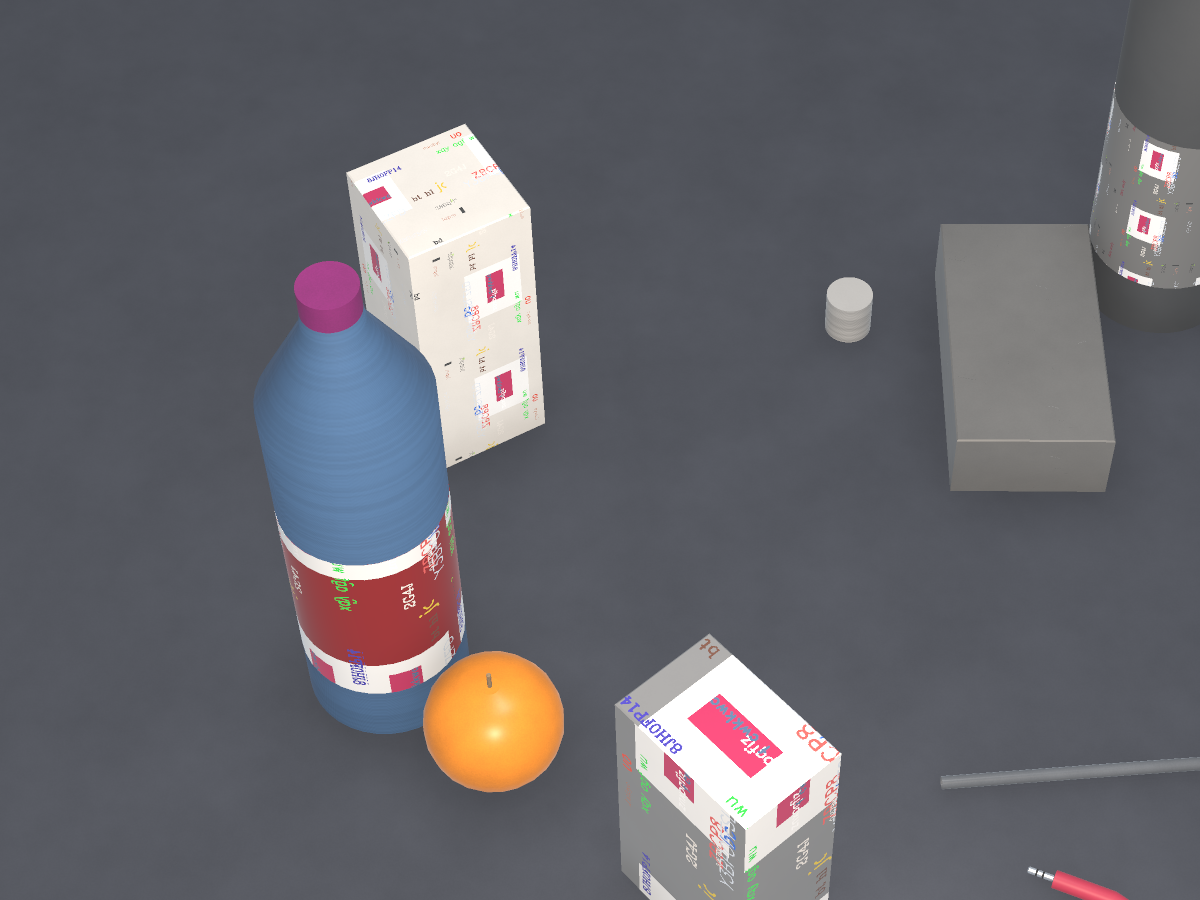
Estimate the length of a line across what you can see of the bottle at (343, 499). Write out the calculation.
Physical size ≈ 8.6 cm
Edges: (274, 508), (448, 486)
Size in the image = sqrt((448 - 274)^2 + (508 - 486)^2) = 175 px
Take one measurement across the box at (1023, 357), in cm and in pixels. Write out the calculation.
Physical size ≈ 9.4 cm
Edges: (941, 363), (1104, 352)
Size in the image = sqrt((1104 - 941)^2 + (363 - 352)^2) = 163 px
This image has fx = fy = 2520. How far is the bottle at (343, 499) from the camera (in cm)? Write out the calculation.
Distance = focal length * physical size / size in the image = 2520 * 8.6 / 175 = 123.8 cm
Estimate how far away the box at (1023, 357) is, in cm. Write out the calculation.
Distance = focal length * physical size / size in the image = 2520 * 9.4 / 163 = 145.3 cm
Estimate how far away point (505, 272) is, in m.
1.37
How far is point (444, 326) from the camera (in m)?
1.38
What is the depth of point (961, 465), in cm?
143.2
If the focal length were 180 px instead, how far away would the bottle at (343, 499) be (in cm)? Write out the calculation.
Distance = focal length * physical size / size in the image = 180 * 8.6 / 175 = 8.8 cm
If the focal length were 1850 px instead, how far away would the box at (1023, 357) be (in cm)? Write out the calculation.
Distance = focal length * physical size / size in the image = 1850 * 9.4 / 163 = 106.7 cm
